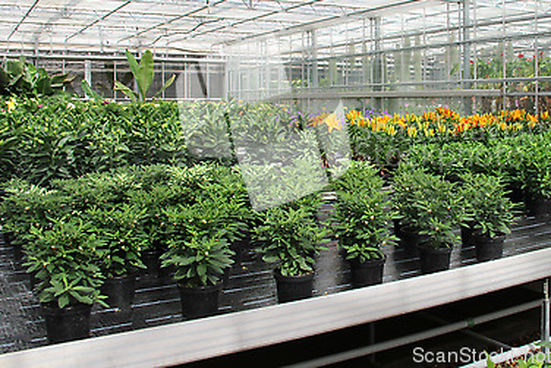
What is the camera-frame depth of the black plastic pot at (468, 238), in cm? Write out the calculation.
Opposite edges: (465, 227), (465, 247)
True span across the view ≈ 10.9 cm
Span in the image = 247 - 227 = 20 px
Focal length ≈ 560 px
Depth = focal length · true span / span in the image = 560 · 10.9 / 20 = 305.2 cm
